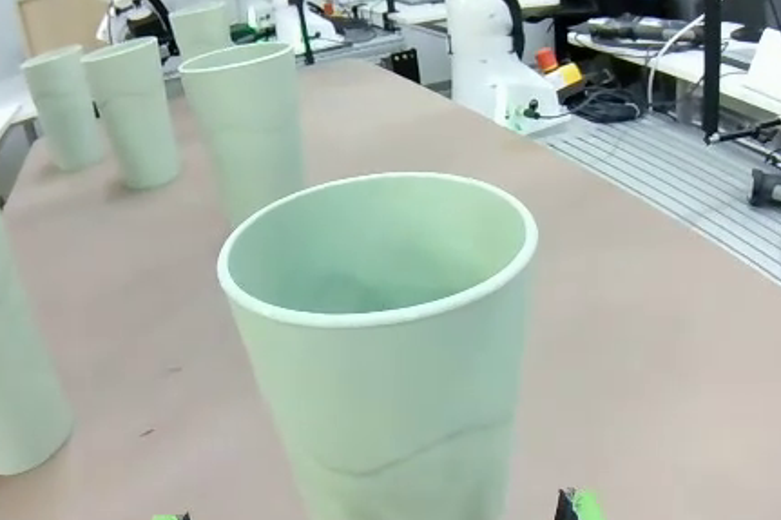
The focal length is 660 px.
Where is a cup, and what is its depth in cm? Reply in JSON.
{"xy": [379, 288], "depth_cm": 22.8}
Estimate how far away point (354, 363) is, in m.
0.148
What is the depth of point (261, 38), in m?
2.385
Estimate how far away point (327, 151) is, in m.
0.720
